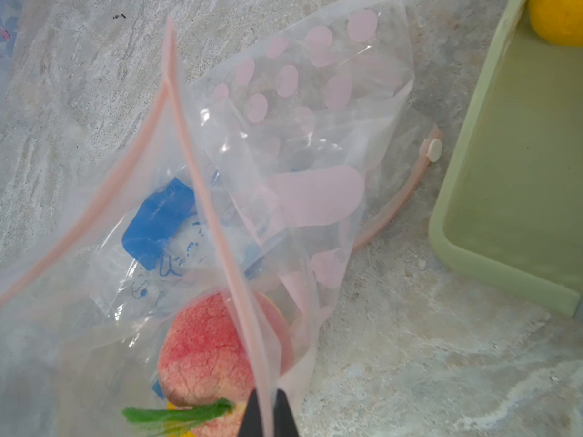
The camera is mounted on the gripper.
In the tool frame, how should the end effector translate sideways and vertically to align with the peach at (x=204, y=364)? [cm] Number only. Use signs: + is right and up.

(-3.1, -2.7)

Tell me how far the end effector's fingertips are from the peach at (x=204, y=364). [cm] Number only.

5.6

